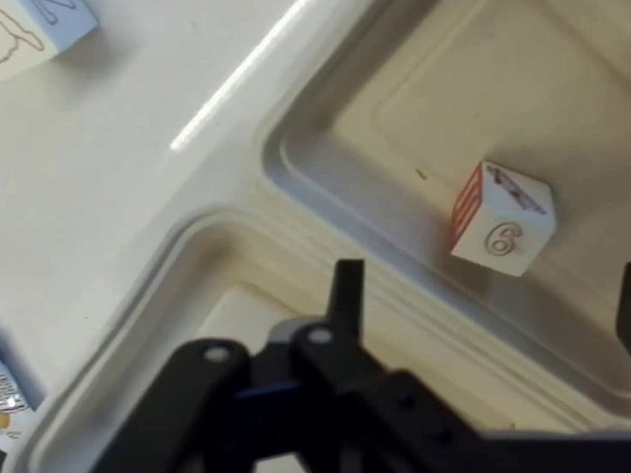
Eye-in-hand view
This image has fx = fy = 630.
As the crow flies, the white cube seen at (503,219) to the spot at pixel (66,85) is 18.1 cm.
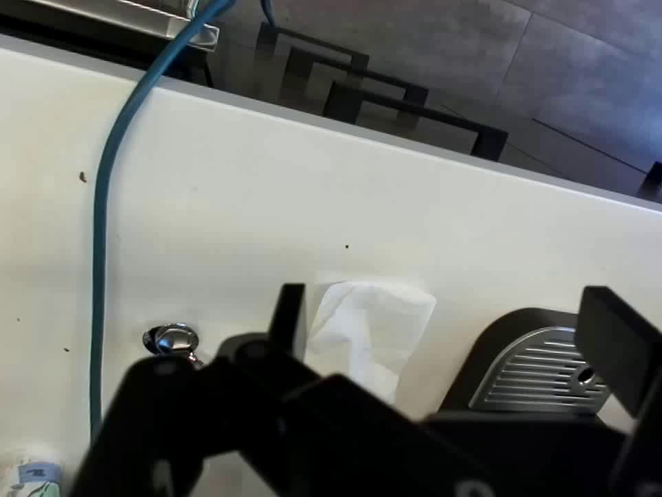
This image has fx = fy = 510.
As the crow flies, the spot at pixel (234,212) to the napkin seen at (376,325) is 18.7 cm.
